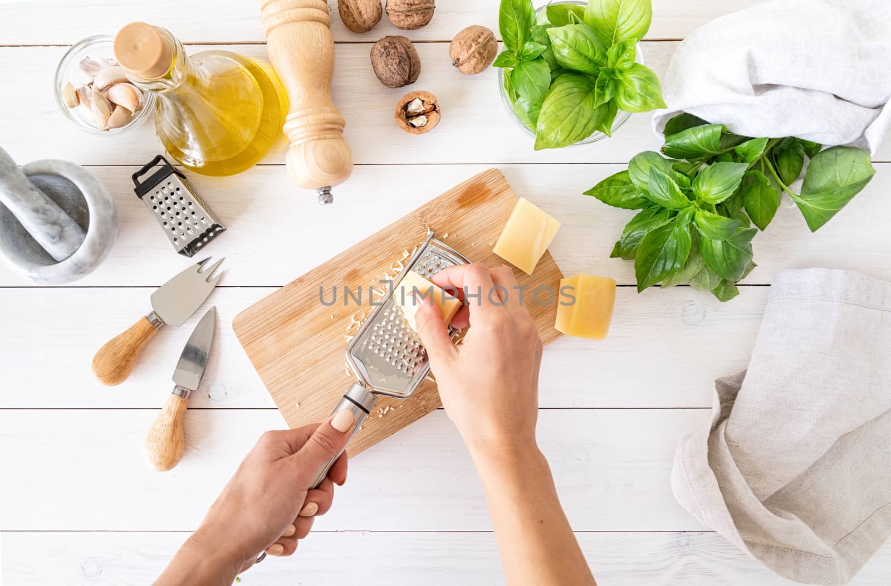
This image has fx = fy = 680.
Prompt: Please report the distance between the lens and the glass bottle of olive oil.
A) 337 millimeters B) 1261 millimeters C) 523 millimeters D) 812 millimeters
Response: C

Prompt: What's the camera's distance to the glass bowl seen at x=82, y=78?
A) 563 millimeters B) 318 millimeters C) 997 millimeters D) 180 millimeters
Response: A

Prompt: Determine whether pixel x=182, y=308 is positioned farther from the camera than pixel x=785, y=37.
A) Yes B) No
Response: A

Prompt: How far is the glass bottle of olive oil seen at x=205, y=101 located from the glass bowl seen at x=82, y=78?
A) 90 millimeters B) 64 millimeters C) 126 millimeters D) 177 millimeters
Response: C

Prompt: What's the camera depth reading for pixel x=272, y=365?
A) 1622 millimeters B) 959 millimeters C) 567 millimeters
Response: C

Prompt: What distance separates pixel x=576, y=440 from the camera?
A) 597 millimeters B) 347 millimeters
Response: A

